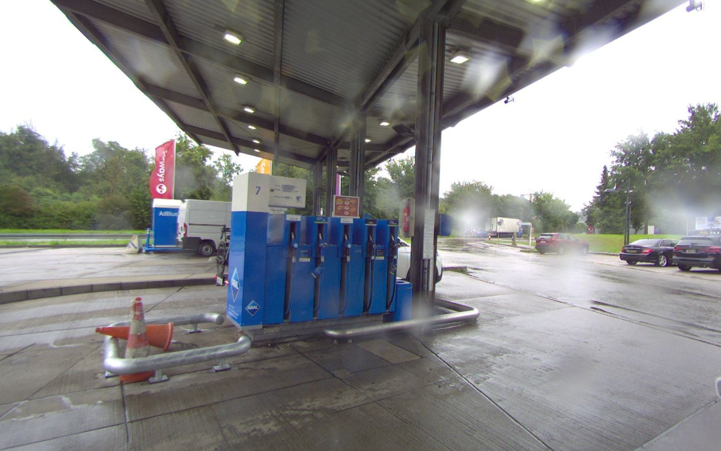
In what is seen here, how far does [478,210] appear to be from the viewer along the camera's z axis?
77.7 metres

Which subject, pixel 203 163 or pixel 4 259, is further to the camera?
pixel 203 163

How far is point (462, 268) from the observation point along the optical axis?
1350 centimetres

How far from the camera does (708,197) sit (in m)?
46.0

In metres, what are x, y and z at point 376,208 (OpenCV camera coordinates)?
(2.28, -2.35, 56.62)

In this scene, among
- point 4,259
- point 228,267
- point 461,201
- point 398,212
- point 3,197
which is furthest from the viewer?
point 461,201

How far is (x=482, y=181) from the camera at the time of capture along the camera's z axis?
78129mm

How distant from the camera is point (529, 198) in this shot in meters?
78.2

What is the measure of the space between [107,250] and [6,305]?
12.6 meters

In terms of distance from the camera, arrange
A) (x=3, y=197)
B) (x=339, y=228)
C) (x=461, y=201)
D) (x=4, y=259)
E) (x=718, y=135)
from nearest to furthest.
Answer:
(x=339, y=228) → (x=4, y=259) → (x=3, y=197) → (x=718, y=135) → (x=461, y=201)

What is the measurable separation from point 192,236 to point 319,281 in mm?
13609

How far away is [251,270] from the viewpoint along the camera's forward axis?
4.59m

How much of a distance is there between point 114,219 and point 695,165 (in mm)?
68050

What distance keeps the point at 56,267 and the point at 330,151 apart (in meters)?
10.9

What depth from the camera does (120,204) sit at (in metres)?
37.9

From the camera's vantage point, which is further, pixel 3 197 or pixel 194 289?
pixel 3 197

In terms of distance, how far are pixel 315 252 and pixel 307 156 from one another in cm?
1889

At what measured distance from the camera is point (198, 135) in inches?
896

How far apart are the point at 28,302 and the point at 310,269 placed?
532cm

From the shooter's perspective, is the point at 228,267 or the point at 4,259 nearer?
the point at 228,267

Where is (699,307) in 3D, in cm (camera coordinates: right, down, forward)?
(665, 155, 761)

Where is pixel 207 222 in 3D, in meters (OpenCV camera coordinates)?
(-6.84, -0.12, 17.20)

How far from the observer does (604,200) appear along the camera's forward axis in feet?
150
